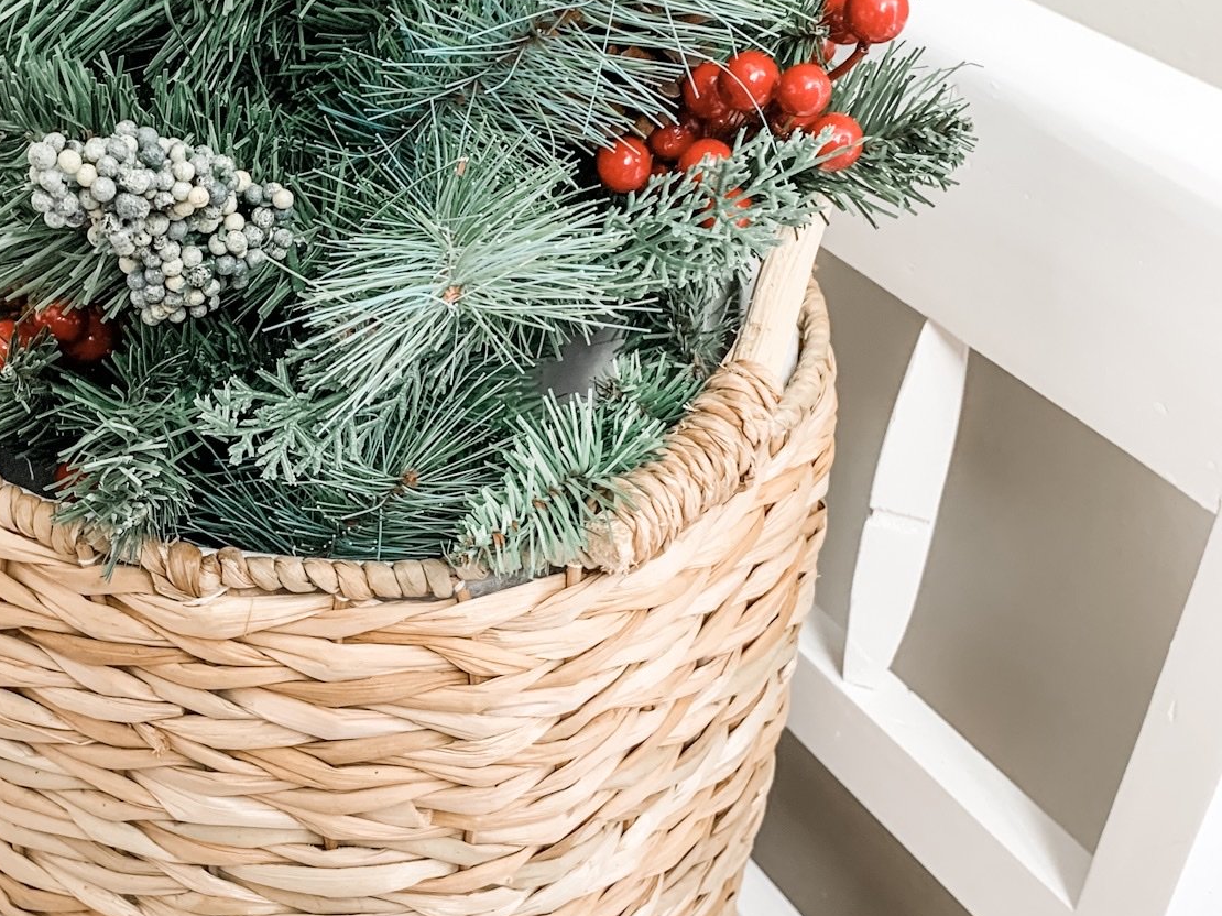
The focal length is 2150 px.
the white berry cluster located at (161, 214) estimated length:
8 centimetres
